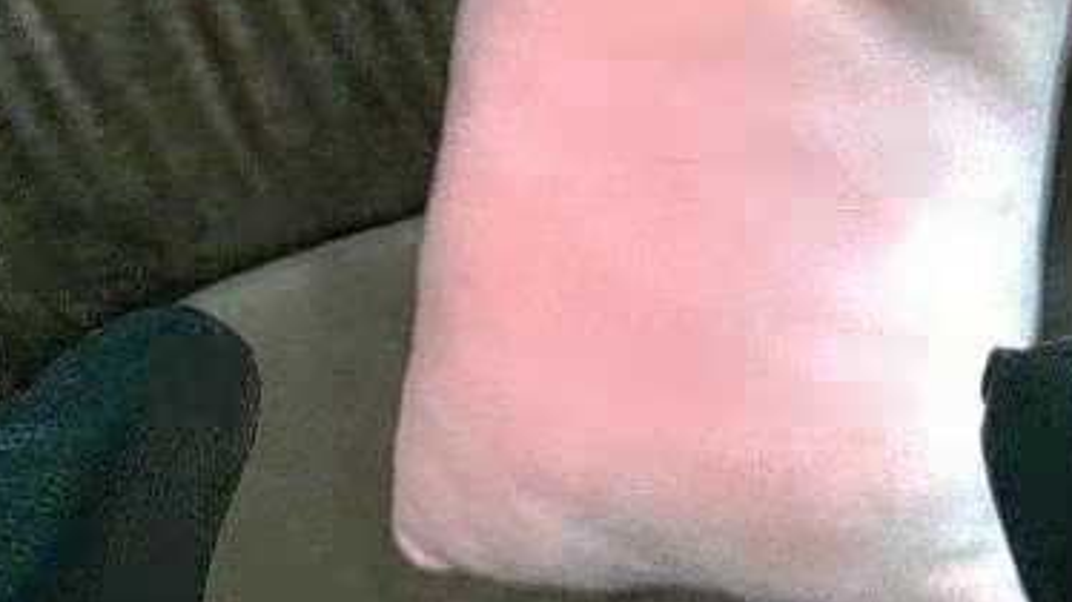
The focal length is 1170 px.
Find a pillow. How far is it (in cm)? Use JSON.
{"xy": [766, 10], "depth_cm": 42.5}
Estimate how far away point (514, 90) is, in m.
0.47
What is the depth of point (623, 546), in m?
0.46
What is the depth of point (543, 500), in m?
0.46
